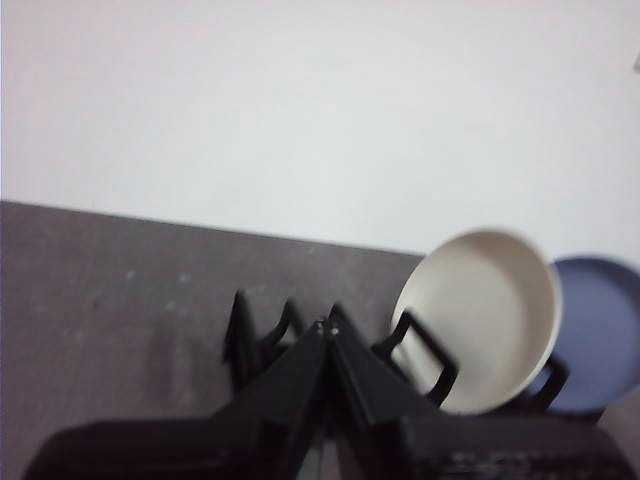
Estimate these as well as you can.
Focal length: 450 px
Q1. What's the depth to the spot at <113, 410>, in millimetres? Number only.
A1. 368

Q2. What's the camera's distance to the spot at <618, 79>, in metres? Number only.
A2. 0.860

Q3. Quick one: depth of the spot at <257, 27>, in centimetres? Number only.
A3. 67.4

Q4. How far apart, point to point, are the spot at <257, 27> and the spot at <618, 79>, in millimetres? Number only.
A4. 679

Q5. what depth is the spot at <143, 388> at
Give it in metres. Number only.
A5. 0.399

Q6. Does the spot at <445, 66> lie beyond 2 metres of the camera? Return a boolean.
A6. false

